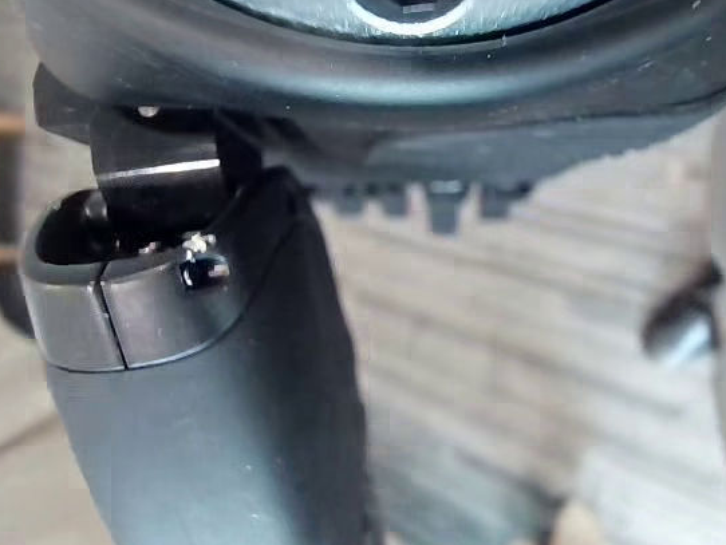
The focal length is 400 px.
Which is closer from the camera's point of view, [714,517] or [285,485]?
[285,485]

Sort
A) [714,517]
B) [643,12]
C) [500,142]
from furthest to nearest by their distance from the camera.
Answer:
[714,517] → [500,142] → [643,12]

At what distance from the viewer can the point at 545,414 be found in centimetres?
66.2

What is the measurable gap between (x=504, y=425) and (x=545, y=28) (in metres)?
0.752

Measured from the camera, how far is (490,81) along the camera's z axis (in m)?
0.046

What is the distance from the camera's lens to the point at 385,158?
0.069 metres

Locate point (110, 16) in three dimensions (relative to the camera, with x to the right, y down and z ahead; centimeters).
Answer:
(-2.7, -2.8, 4.3)

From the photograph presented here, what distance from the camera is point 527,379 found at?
66.5 cm

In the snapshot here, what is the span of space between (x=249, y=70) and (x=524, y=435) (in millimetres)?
762

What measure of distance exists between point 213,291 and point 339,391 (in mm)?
28

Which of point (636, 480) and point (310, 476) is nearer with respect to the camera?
point (310, 476)

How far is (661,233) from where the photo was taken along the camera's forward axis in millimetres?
538

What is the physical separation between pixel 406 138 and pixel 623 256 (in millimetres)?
623

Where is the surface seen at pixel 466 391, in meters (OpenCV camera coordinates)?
(0.185, 0.212, 0.720)

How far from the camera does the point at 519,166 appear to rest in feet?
0.221

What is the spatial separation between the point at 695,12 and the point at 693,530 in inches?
32.60

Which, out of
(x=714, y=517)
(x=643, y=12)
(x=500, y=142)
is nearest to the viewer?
(x=643, y=12)

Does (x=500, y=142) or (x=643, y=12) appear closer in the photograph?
(x=643, y=12)

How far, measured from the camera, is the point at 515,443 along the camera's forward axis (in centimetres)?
69.7

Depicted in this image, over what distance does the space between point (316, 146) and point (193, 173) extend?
0.066 ft

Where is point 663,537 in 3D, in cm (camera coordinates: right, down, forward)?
(46.3, 40.8, 61.3)

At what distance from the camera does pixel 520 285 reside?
0.639 metres

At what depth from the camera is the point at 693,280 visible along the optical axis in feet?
1.745
